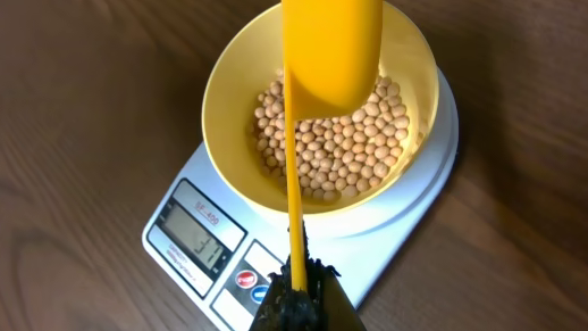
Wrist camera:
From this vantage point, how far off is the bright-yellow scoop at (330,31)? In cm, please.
11.5
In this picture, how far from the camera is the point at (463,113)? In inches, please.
9.3
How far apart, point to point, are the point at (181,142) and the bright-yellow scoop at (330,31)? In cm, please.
21.4
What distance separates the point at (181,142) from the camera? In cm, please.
30.2
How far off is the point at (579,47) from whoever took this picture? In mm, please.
227
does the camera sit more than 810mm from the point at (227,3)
No
